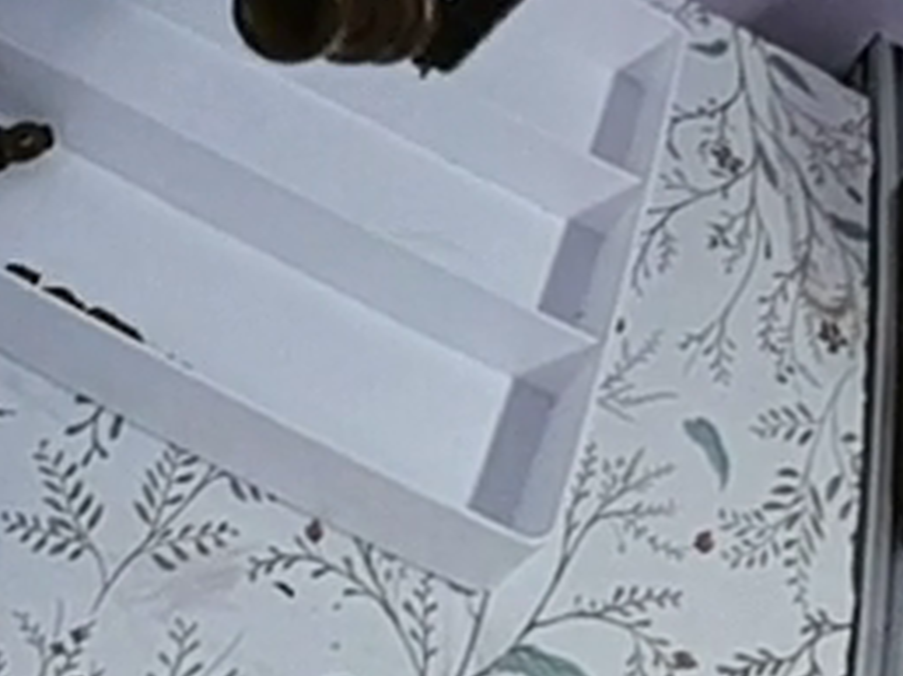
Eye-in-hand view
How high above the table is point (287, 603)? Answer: Measured up from the table, point (287, 603) is at 0.0 cm.
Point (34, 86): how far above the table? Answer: Point (34, 86) is 2.1 cm above the table.
